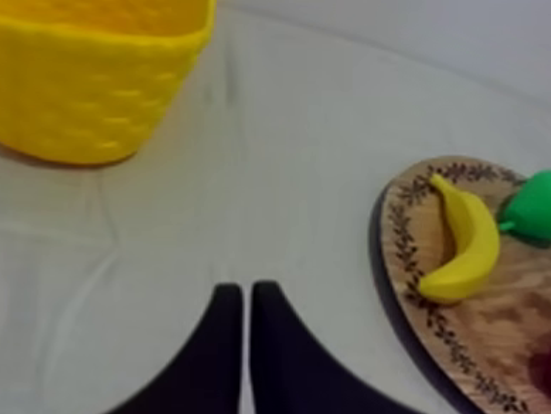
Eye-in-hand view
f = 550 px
Locate the pear and estimate the distance from the camera (millimetres). Answer n/a if you can't see it.
[543, 204], 482 mm

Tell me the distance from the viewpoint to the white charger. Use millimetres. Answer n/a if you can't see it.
n/a

Where in the image do you see the basket, and how far from the camera (in millimetres)? Answer n/a if you can't see it.
[82, 47], 315 mm

